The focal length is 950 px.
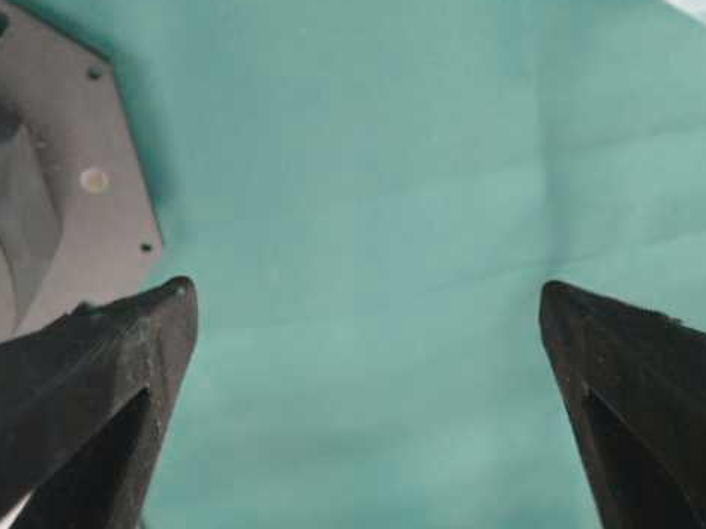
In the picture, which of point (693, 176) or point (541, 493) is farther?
point (541, 493)

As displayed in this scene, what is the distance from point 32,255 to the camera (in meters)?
0.42

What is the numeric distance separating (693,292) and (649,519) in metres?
0.40

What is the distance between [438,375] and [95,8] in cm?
24.7

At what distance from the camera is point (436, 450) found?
52.2cm

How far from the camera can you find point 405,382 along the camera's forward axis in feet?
1.64

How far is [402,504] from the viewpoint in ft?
1.76

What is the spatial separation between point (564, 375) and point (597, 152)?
322 millimetres

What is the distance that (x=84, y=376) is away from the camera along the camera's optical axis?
0.384ft

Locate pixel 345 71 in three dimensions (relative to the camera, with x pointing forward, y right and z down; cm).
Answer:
(42.1, -0.3, -8.5)

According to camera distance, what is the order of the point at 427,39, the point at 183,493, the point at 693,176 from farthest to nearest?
1. the point at 183,493
2. the point at 693,176
3. the point at 427,39

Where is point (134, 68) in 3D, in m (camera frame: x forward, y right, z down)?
(0.409, -0.094, -0.084)

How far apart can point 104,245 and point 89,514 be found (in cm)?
30.7

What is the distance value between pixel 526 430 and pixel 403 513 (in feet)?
0.28

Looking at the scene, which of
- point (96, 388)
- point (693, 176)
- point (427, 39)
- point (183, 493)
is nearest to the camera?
point (96, 388)

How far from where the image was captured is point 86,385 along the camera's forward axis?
117 millimetres

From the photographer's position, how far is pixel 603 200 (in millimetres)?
466

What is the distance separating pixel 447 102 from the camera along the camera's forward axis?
434 millimetres

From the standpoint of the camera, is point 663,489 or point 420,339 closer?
point 663,489

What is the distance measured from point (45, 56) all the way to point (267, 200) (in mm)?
116

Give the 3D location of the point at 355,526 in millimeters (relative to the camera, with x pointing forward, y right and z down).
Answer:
(540, 2, 148)

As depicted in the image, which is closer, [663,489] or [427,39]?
[663,489]

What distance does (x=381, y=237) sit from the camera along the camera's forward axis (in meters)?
0.46
